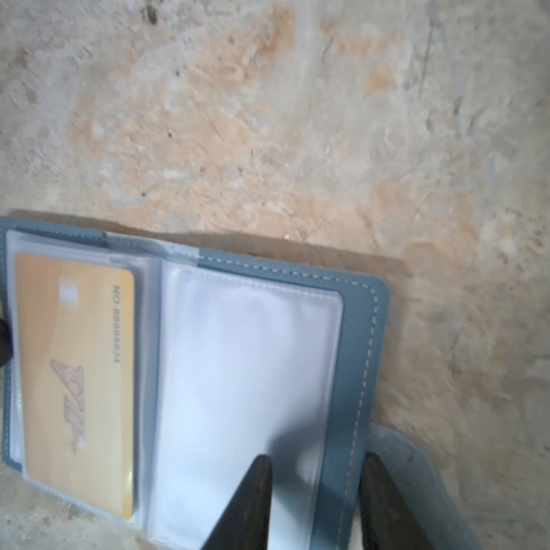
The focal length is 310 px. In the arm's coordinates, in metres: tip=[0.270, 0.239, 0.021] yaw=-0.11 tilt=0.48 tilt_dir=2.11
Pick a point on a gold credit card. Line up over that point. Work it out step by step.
Gold credit card: pixel (74, 296)
Spot straight below the gripper: (307, 471)
Error right in the picture ~ -0.083 m
Error up in the picture ~ 0.049 m
Picture right, in the arm's axes = (cos(yaw), sin(yaw)) = (cos(-0.11), sin(-0.11)) = (0.994, -0.110)
Picture up, in the arm's axes = (-sin(yaw), cos(yaw)) = (0.110, 0.994)
Move = error right * picture right + error up * picture up = -0.083 * (0.994, -0.110) + 0.049 * (0.110, 0.994) = (-0.077, 0.058) m
Target = tip + move = (0.270, 0.239) + (-0.077, 0.058) = (0.193, 0.297) m
Length of the move = sqrt((-0.077)**2 + 0.058**2) = 0.096 m
Lined up to begin with (within 0.02 m)? 0.096 >= 0.02, so no
